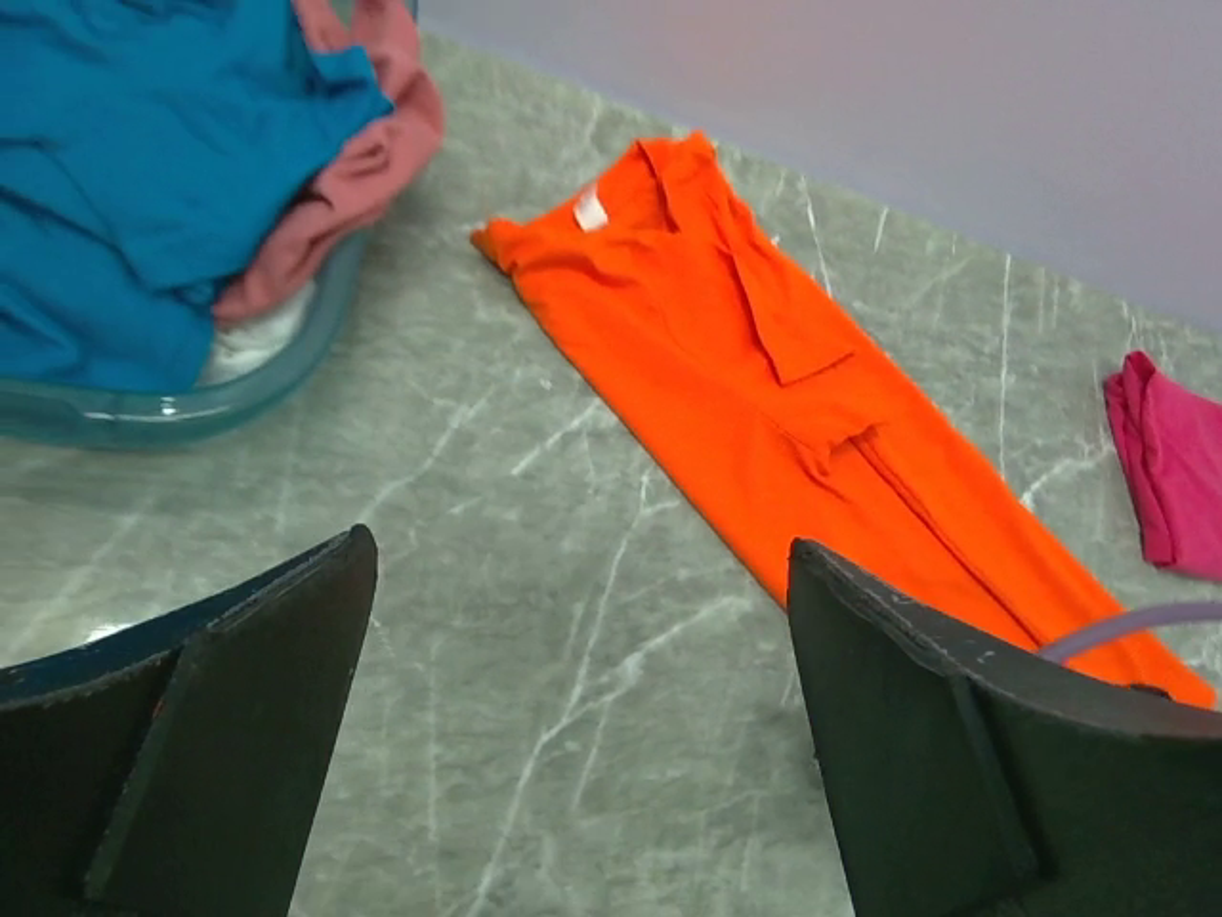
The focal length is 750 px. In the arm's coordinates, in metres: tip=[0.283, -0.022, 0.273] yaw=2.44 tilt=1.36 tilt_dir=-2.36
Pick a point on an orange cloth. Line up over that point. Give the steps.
Orange cloth: pixel (757, 392)
Where the gripper would land: (400, 717)
Offset right in the image: about 0.210 m
Offset up in the image: about 0.224 m
Image right, in the arm's axes = (cos(yaw), sin(yaw)) = (cos(2.44), sin(2.44)) = (-0.764, 0.645)
Image up, in the arm's axes = (-sin(yaw), cos(yaw)) = (-0.645, -0.764)
Move = offset right * image right + offset up * image up = 0.210 * (-0.764, 0.645) + 0.224 * (-0.645, -0.764) = (-0.305, -0.036) m
New position = tip + move = (0.283, -0.022) + (-0.305, -0.036) = (-0.022, -0.058) m
Length of the move = sqrt((-0.305)^2 + (-0.036)^2) = 0.307 m
Lined up before the move (within 0.02 m)? 0.307 >= 0.02, so no
